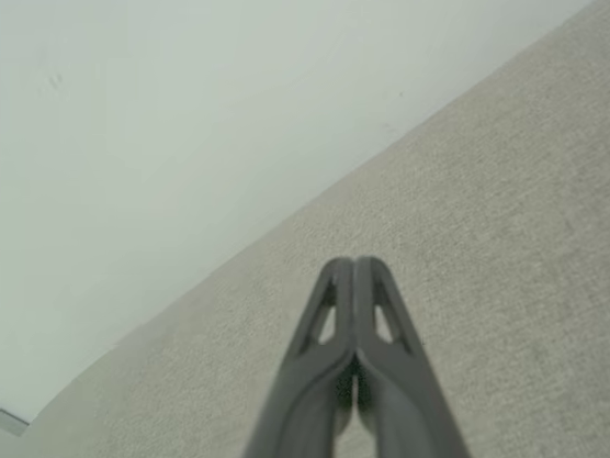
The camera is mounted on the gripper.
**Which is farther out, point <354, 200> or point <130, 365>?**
Point <130, 365>

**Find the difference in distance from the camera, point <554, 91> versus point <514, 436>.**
0.131 meters

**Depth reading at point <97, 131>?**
0.723 meters

